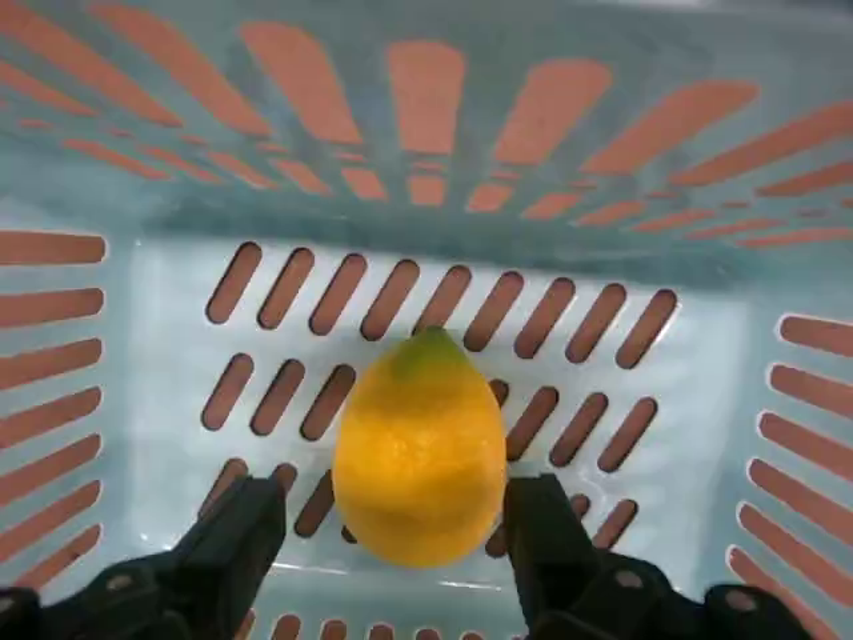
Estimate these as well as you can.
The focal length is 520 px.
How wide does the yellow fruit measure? 60 millimetres.
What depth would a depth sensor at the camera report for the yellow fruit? 167 millimetres.
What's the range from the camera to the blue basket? 87 millimetres.
